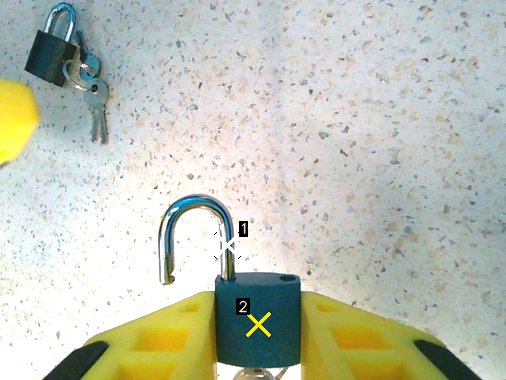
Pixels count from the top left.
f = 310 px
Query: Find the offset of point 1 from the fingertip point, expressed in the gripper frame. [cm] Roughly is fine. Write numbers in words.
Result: Left by one centimetre, up by two centimetres, forward by zero centimetres
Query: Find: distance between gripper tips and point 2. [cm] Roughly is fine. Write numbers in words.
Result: One centimetre
